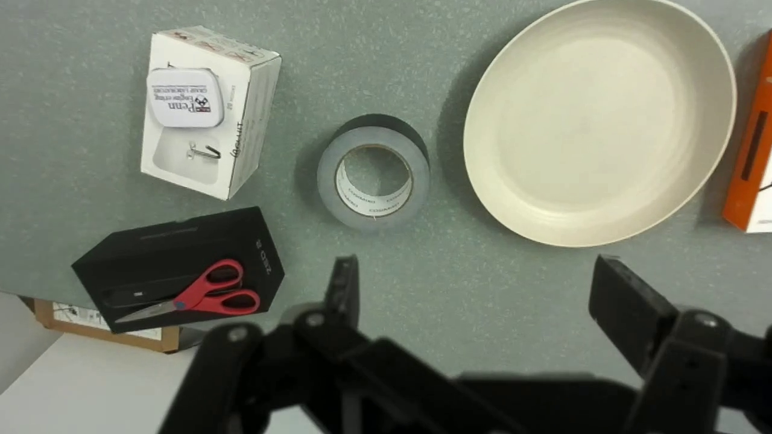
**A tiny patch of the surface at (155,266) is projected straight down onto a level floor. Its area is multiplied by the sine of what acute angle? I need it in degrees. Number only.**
83

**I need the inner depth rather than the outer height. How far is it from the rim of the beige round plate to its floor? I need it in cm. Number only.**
3.1

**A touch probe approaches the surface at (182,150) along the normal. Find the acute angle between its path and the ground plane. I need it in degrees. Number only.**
87

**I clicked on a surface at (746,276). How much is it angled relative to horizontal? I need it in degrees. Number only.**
0

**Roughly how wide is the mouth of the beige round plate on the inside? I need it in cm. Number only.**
24.0

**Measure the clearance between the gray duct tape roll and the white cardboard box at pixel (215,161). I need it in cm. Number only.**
6.5

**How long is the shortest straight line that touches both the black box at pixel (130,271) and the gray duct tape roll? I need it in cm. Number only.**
9.6

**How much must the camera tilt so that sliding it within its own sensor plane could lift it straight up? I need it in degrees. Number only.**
63

